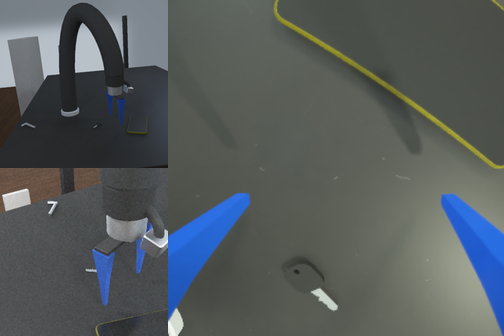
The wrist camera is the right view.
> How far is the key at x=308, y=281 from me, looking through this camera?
6.5in
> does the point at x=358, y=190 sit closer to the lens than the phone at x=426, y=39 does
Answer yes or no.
no
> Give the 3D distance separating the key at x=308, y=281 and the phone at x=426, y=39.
6.2in
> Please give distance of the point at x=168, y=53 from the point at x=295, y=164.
4.3in
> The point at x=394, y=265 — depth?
6.2in
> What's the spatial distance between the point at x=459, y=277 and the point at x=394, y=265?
1.8in
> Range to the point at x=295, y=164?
5.7in
